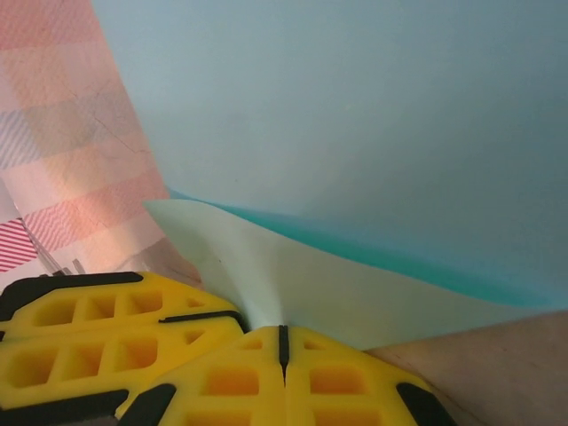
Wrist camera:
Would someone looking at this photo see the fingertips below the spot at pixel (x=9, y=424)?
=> no
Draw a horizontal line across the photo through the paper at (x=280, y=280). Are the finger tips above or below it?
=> below
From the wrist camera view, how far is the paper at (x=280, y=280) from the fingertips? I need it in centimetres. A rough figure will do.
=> 2
